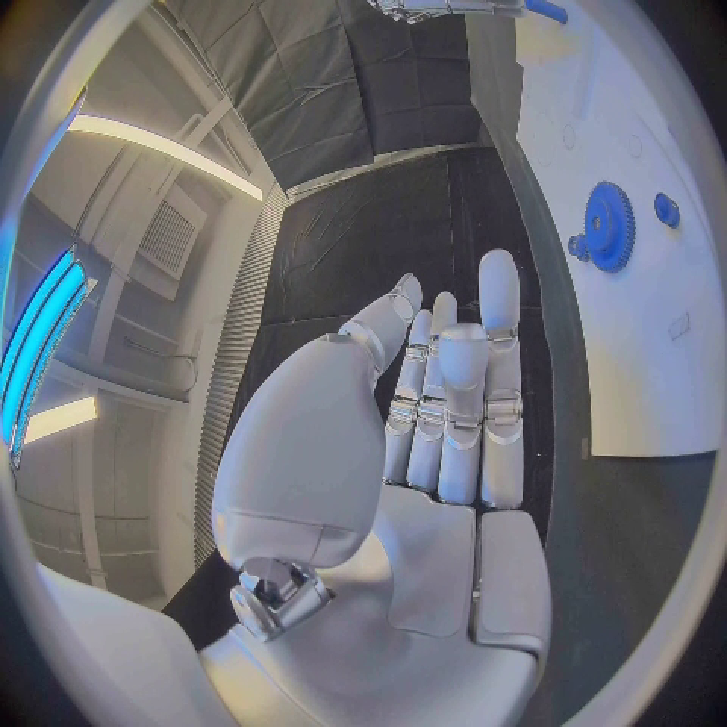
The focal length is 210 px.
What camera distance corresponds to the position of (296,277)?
1058mm

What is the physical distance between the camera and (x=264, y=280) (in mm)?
1185

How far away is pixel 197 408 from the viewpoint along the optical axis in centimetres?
117.6

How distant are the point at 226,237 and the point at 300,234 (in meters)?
1.159

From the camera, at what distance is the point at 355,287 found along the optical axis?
2.896 feet

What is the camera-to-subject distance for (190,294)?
1575 millimetres

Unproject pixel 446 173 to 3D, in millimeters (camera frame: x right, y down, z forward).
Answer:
(392, -767, 819)

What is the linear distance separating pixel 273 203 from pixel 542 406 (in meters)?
2.029

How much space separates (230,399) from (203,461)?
0.434m

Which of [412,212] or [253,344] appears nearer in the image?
[412,212]

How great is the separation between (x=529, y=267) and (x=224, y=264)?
2105 mm

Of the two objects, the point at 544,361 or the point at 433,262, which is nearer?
the point at 544,361

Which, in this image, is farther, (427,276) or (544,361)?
(427,276)

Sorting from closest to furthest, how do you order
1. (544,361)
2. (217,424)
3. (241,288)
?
(544,361) < (217,424) < (241,288)

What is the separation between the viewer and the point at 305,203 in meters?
1.210

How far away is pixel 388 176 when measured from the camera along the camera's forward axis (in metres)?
0.964

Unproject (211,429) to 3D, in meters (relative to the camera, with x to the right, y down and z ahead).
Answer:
(-0.998, 0.331, 1.066)

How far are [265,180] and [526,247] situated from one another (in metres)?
2.335

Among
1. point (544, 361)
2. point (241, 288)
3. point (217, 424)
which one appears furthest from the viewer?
point (241, 288)

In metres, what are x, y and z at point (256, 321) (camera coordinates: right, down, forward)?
(-0.665, -0.206, 1.119)

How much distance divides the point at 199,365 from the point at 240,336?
53.6cm

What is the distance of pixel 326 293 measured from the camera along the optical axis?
94.2 cm

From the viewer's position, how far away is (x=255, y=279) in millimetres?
1238
